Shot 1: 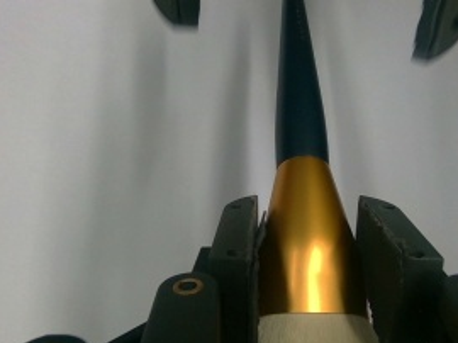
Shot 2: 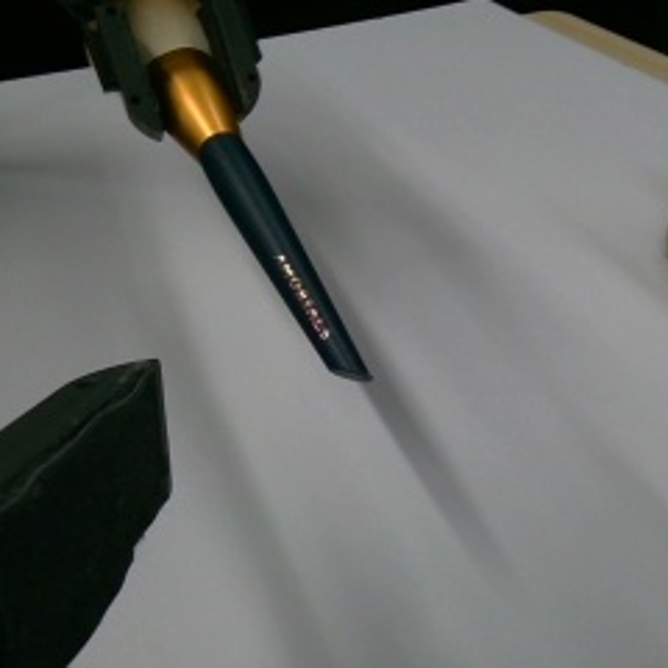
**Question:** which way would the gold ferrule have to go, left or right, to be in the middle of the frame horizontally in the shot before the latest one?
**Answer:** left

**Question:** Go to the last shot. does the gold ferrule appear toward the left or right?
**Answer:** left

